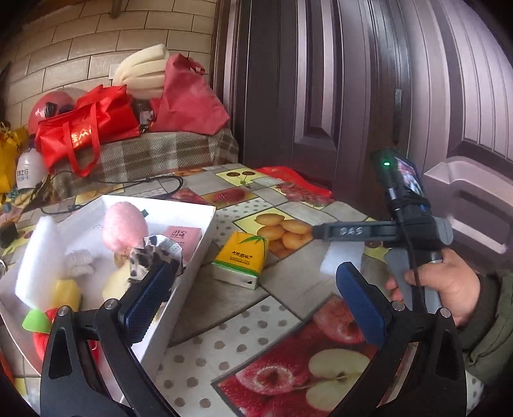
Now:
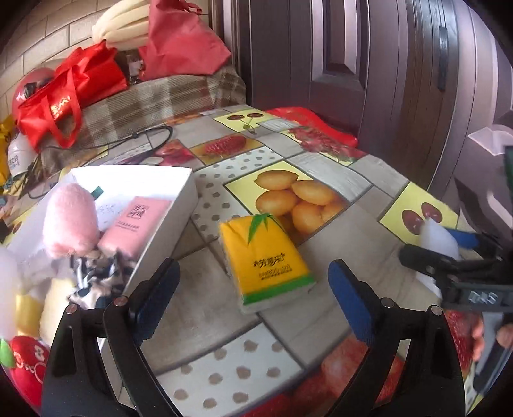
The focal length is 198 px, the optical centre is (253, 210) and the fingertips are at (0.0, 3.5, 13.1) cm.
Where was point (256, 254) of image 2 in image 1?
[260, 254]
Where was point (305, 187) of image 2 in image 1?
[290, 223]
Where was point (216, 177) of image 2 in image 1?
[226, 217]
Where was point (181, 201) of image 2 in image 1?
[210, 229]
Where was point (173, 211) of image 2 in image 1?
[208, 232]
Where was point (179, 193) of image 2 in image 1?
[210, 222]
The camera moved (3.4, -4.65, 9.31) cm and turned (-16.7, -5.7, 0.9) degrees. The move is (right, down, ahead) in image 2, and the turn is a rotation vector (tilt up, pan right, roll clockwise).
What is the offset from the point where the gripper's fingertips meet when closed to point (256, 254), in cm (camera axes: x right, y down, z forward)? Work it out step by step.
Match in image 1: (260, 254)
Lens distortion: small
Corrected for the turn = (260, 254) rotated by (16.7, 5.7, -0.9) degrees = (280, 195)
Disparity in y = 195 - 254 = -59 px
Pixels from centre = 195 - 210 = -15 px
Depth = (focal length * move down - pixels from centre * move ahead) / disparity = (198 * (-4.65) - (-15) * 9.31) / (-59) = (-920.7 - (-139.65)) / (-59) = -781.05 / (-59) = 13.2 cm
Right of the camera = (x - centre x) * depth / focal length = (256 - 253) * 13.2 / 198 = 0.2 cm
Down from the camera = (y - centre y) * depth / focal length = (254 - 210) * 13.2 / 198 = 2.9 cm
Offset = (right, down, depth) - fingertips = (0.2, 2.9, 13.2) - (0.0, 3.5, 13.1) = (0.2, -0.6, 0.1) cm
Between the fingers? yes
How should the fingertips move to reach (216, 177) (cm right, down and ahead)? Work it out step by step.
Match in image 1: (226, 217)
Lens distortion: small
Corrected for the turn = (226, 217) rotated by (16.7, 5.7, -0.9) degrees = (245, 159)
Disparity in x = 245 - 216 = 29 px
Pixels from centre = 245 - 253 = -8 px
Depth = (focal length * move right - pixels from centre * move ahead) / disparity = (198 * 3.4 - (-8) * 9.31) / 29 = (673.2 - (-74.48)) / 29 = 747.68 / 29 = 25.8 cm
Right of the camera ≈ -5.0 cm
Down from the camera ≈ -4.3 cm
Offset = (right, down, depth) - fingertips = (-5.0, -4.3, 25.8) - (0.0, 3.5, 13.1) = (-5.0, -7.8, 12.7) cm
Between the fingers? no
